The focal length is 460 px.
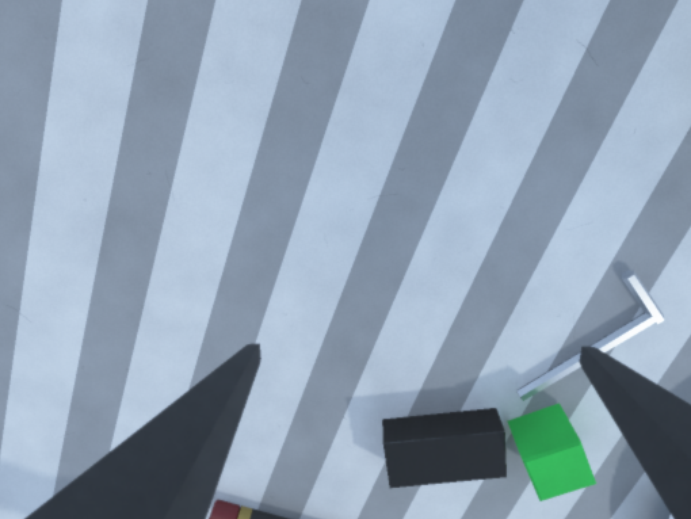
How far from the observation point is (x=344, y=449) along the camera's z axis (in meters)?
0.249

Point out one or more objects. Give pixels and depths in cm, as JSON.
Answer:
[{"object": "block", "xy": [445, 447], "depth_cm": 22.3}, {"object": "hex key", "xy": [606, 340], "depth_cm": 21.2}]

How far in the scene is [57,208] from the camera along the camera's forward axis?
207mm

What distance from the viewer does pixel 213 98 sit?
0.608ft

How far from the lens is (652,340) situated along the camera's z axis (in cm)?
21.5

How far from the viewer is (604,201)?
0.628ft

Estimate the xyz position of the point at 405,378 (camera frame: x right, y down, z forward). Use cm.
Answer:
(3.0, 5.9, 23.0)

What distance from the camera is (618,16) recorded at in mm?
165

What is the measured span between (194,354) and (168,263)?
48mm

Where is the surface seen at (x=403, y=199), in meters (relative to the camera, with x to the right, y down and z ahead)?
(0.025, -0.026, 0.196)

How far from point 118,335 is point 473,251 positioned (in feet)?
0.563

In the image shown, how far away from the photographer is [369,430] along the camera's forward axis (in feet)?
0.798

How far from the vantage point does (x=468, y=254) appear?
204mm

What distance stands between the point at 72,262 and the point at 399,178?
151 mm
